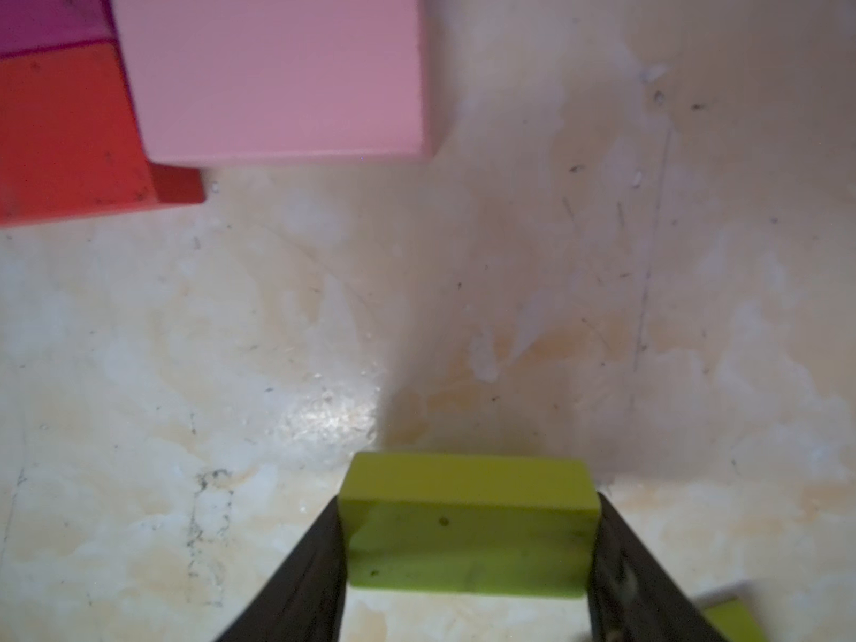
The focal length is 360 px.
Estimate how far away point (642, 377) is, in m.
0.103
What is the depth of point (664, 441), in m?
0.108
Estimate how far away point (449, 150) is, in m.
0.090
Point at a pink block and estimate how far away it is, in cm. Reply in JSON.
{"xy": [261, 81], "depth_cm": 7.5}
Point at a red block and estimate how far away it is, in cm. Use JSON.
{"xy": [40, 148], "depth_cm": 7.8}
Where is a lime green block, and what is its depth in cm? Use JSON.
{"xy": [450, 522], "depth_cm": 8.5}
